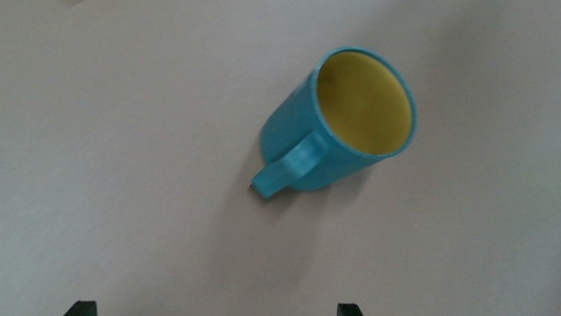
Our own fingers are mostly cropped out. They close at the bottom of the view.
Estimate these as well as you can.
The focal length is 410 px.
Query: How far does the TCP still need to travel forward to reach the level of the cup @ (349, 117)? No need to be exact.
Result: About 6 in along the axis.
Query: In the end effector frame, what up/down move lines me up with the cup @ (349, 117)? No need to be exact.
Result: Go 3 in up.
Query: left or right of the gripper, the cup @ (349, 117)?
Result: Right, that's it.
